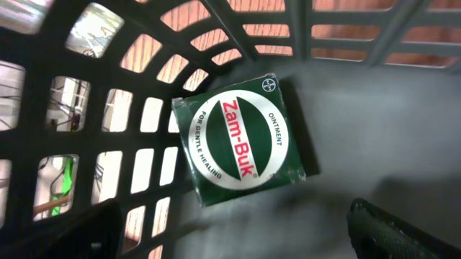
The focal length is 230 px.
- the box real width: 6 cm
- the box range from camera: 13 cm
